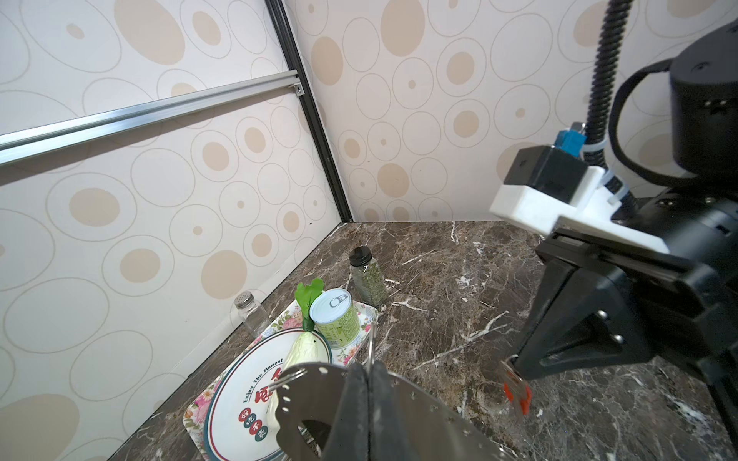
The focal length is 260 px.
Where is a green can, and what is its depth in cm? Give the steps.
Location: (334, 314)
Edge pixels: (316, 328), (355, 308)
Span in the image = √((355 - 316)² + (328 - 308)²) = 44 px
Physical span ≈ 6.9 cm
Depth = focal length · physical span / span in the image = 260 · 6.9 / 44 = 40.8 cm
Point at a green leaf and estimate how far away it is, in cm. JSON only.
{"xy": [308, 292], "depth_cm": 44.9}
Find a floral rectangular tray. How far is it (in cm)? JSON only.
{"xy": [290, 317], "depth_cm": 53.8}
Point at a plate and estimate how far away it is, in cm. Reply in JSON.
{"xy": [239, 439], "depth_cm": 35.2}
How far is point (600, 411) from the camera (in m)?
0.274
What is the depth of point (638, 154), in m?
0.499
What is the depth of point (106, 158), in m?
0.428
